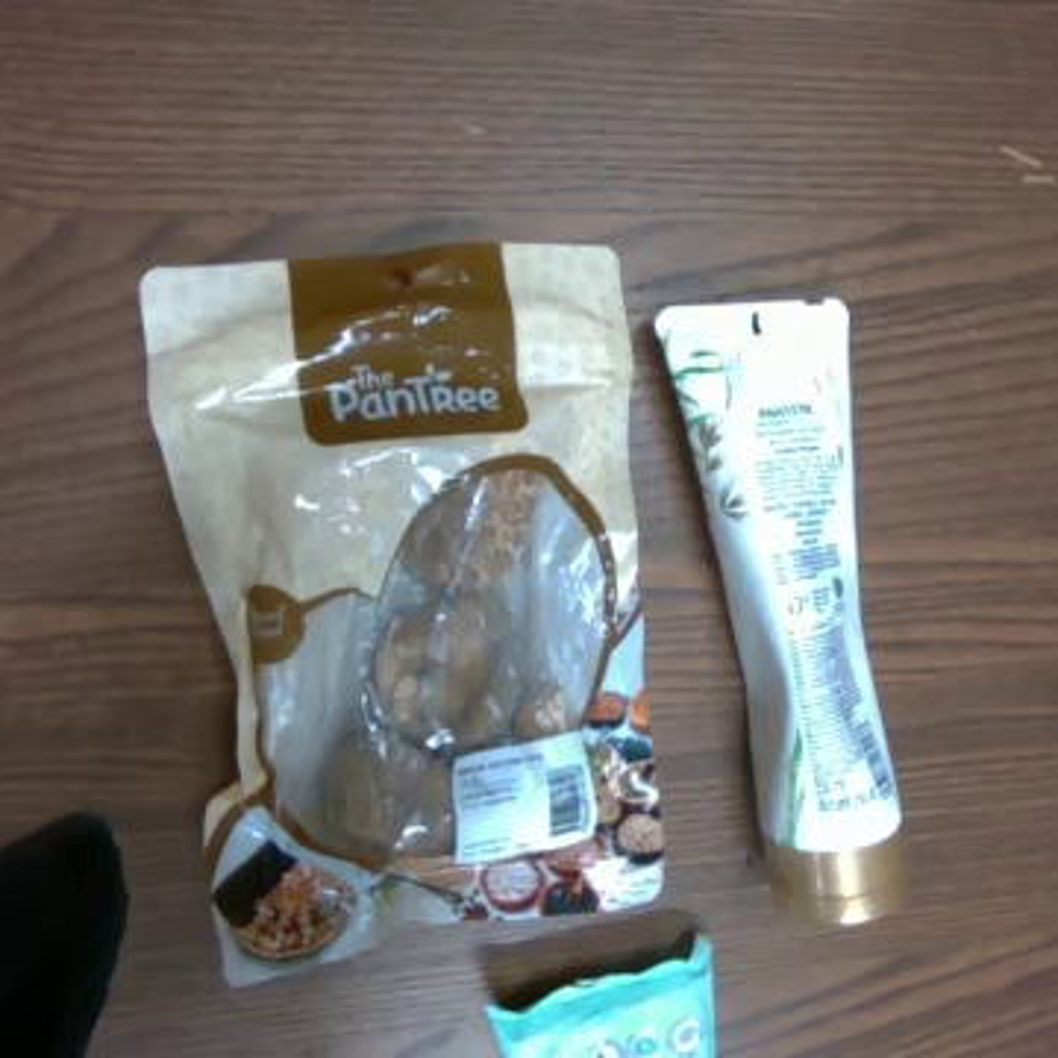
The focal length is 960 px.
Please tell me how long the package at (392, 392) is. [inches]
About 8.5 in, I think.
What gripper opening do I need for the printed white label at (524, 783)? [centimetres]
Approximately 4.6 cm.
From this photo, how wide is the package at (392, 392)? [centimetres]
13.4 cm wide.
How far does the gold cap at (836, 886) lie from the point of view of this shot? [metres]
That's 0.310 m.
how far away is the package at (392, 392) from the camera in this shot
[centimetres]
Somewhere near 29.6 cm.
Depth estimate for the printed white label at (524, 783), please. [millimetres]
The printed white label at (524, 783) sits about 315 mm away.
